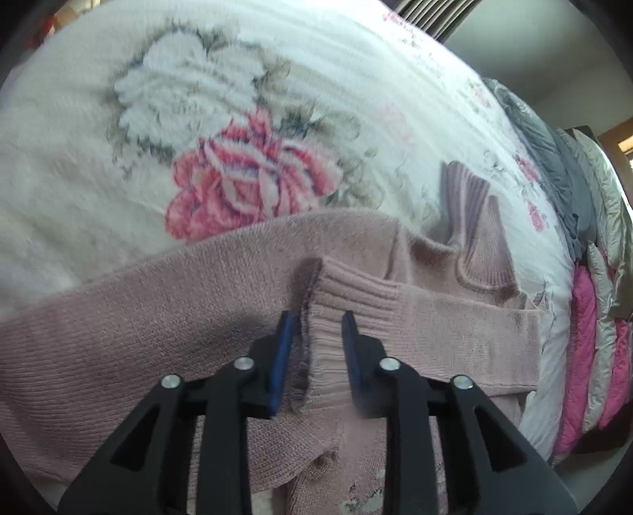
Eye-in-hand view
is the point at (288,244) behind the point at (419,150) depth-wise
No.
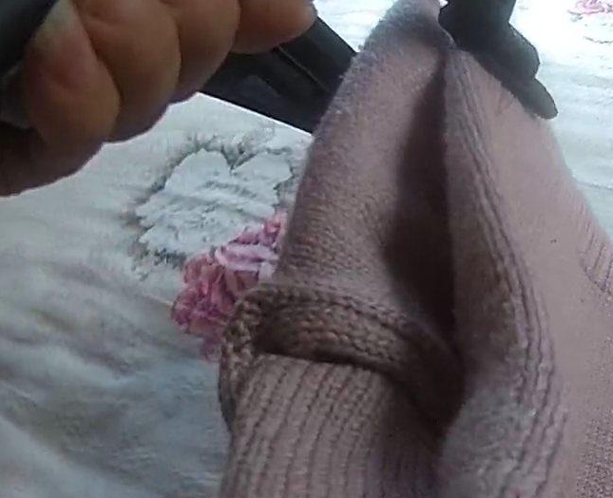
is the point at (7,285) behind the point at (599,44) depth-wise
No.
